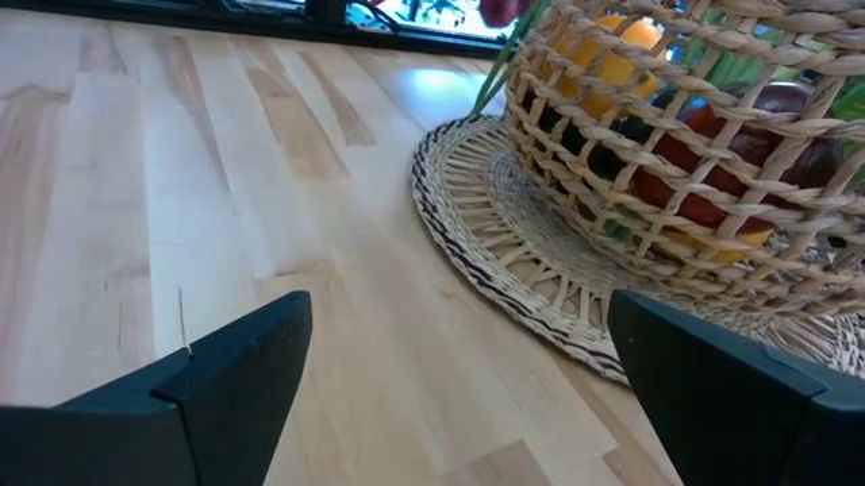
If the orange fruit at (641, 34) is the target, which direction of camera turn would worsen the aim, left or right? left
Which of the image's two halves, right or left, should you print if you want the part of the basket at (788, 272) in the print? right
